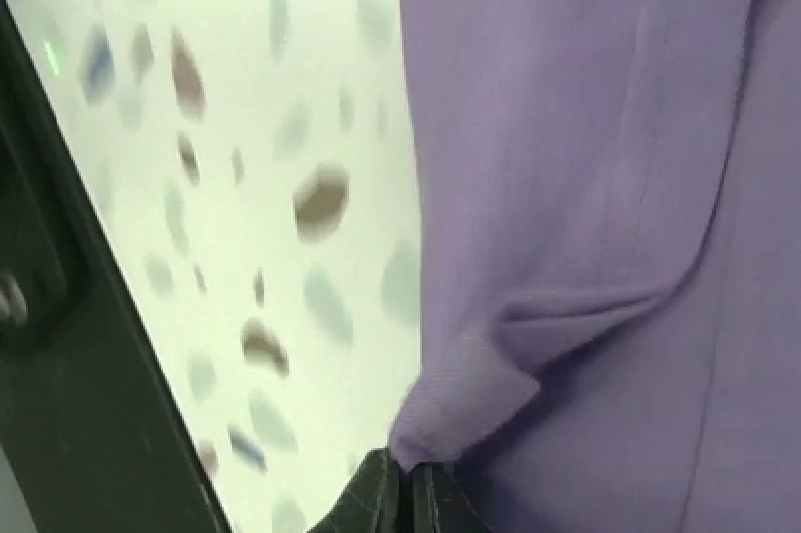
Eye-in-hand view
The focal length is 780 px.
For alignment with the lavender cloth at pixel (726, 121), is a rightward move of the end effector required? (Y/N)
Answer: Y
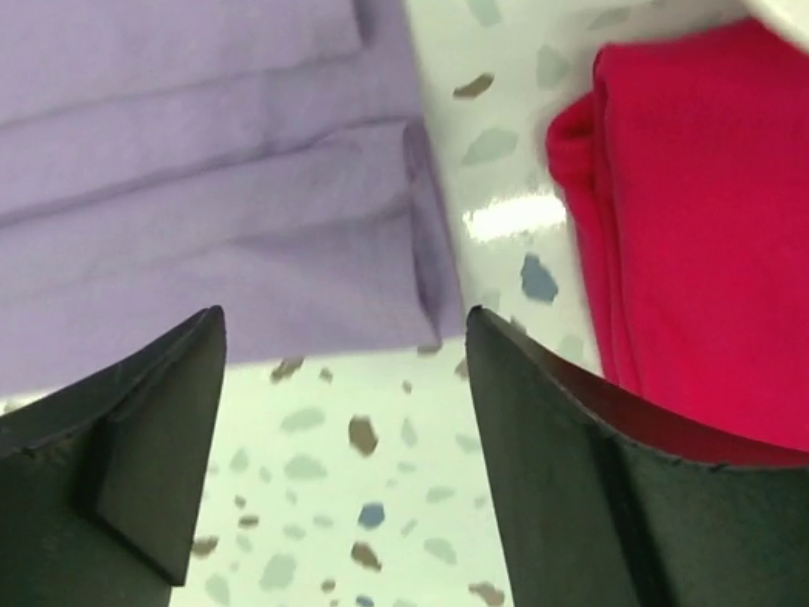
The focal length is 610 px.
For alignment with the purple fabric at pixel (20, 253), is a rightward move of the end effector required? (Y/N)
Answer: N
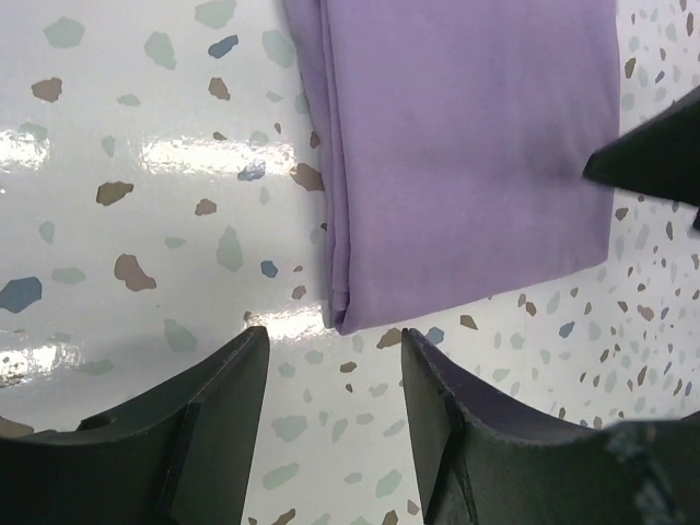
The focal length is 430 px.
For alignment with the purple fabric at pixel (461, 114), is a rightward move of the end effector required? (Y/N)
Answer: Y
